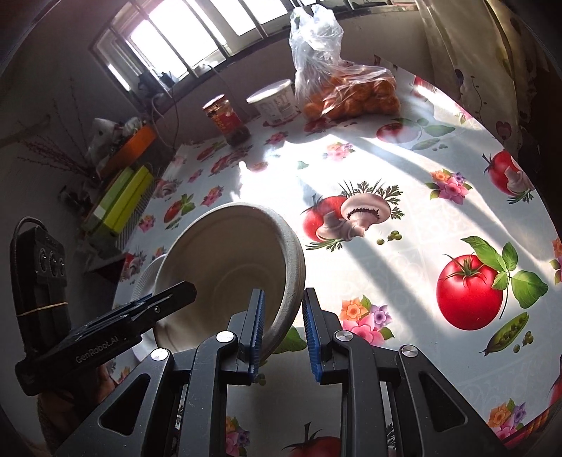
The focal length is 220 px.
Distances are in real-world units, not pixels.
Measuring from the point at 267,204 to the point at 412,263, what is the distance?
20.9cm

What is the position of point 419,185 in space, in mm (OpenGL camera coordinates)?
(159, 61, -204)

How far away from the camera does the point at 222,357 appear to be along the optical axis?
6.9 cm

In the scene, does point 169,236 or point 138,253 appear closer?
point 169,236

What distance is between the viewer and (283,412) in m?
0.141

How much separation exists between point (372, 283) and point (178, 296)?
0.530ft

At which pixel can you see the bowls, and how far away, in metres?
(228,253), 0.184 metres

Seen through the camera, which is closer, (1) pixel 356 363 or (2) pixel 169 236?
(1) pixel 356 363

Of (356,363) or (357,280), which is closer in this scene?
(356,363)

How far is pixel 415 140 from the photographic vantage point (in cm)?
24.3

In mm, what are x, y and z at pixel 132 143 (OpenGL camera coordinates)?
(-541, 350, -598)

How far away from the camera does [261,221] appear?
0.157 meters

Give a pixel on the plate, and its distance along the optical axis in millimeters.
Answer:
(148, 278), 309 millimeters

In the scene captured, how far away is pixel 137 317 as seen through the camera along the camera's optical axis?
0.358 ft

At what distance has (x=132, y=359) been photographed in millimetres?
263

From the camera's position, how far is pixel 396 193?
0.702 ft

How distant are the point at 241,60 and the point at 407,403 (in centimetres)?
78.6

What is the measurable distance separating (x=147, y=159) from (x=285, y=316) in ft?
2.834

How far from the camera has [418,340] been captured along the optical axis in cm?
12.9
